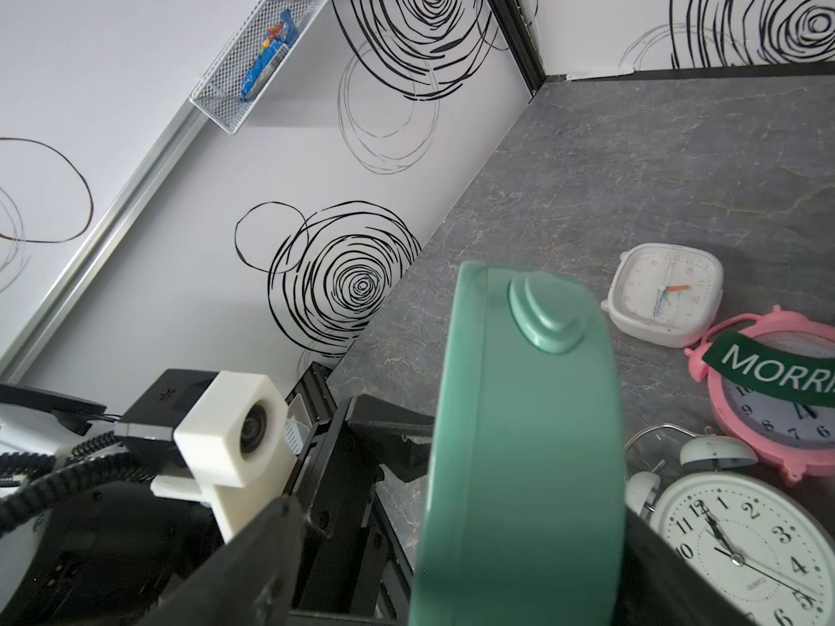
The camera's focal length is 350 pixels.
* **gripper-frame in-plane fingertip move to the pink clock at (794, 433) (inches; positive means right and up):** +10.3, -4.1
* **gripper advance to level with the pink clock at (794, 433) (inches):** 5.3
